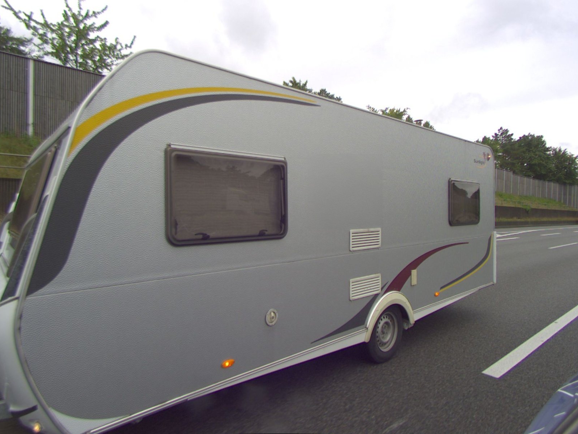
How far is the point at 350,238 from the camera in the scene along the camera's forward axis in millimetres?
3228

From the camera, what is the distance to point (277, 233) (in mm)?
2707

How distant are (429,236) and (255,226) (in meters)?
2.48

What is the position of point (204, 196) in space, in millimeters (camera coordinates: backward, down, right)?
(-2228, -122, -531)

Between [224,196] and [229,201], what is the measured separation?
5 cm

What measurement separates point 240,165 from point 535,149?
95650 millimetres

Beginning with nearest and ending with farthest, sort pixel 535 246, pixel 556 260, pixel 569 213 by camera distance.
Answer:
pixel 556 260 → pixel 535 246 → pixel 569 213

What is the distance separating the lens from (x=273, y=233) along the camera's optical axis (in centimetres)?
269

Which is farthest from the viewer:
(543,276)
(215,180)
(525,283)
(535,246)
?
(535,246)

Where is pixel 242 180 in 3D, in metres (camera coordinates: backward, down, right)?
(-2.43, -0.24, -0.32)

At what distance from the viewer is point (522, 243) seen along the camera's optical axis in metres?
19.5

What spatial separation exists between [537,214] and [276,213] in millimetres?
70889

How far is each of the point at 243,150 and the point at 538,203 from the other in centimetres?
8023

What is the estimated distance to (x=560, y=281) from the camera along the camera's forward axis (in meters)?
8.33

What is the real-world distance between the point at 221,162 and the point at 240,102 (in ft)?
1.36

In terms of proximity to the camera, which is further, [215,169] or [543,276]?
[543,276]

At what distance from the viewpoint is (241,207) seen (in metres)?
2.47

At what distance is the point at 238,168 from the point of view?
2.41 metres

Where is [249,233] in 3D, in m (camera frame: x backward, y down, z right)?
(-2.50, 0.11, -0.28)

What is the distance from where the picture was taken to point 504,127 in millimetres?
73060

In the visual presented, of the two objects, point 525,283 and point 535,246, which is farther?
point 535,246

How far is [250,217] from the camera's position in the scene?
8.07 ft

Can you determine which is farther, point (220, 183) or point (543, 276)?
point (543, 276)
